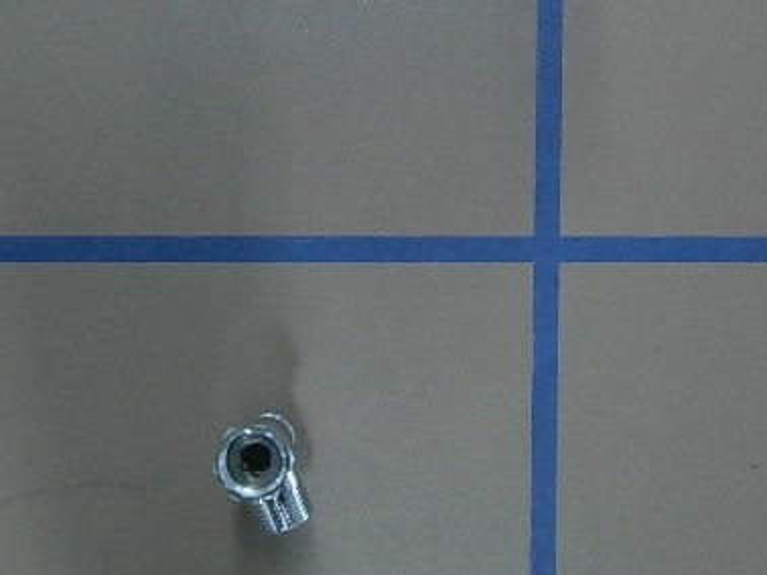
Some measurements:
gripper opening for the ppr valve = 0.024 m
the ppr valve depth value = 0.321 m
